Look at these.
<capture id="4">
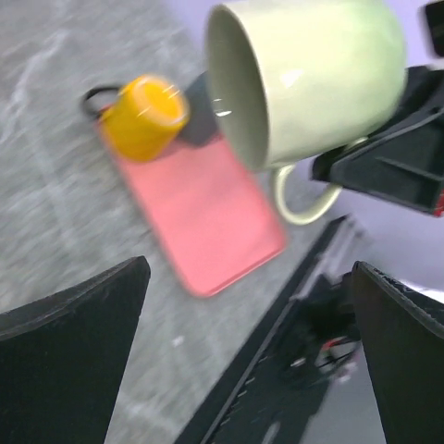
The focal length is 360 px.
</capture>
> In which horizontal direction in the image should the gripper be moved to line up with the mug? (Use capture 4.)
right
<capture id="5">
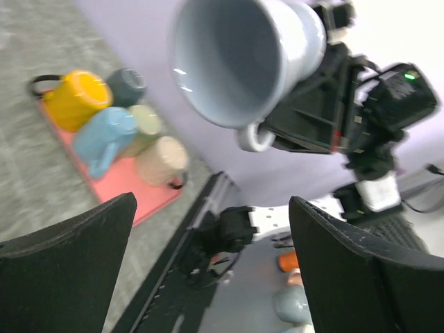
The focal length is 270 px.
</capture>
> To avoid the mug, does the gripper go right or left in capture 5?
right
